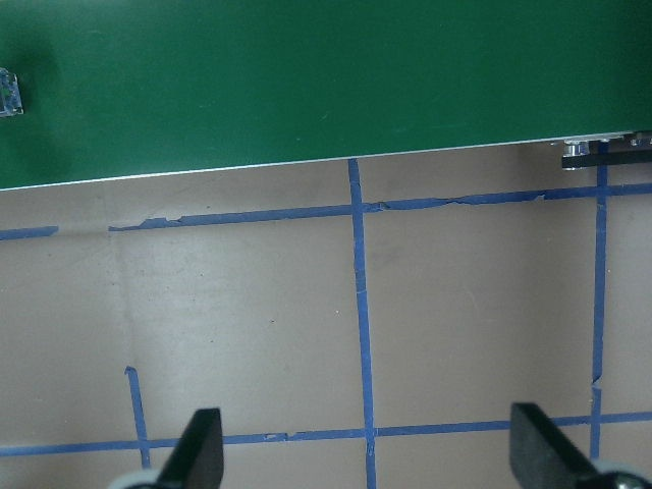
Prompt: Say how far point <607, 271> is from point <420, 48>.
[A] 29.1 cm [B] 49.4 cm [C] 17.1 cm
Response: [A] 29.1 cm

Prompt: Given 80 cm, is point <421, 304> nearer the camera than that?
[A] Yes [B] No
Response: [A] Yes

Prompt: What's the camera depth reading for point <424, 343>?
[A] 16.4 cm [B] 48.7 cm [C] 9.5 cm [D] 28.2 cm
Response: [B] 48.7 cm

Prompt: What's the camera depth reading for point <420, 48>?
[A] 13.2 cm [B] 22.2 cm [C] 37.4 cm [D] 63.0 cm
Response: [C] 37.4 cm

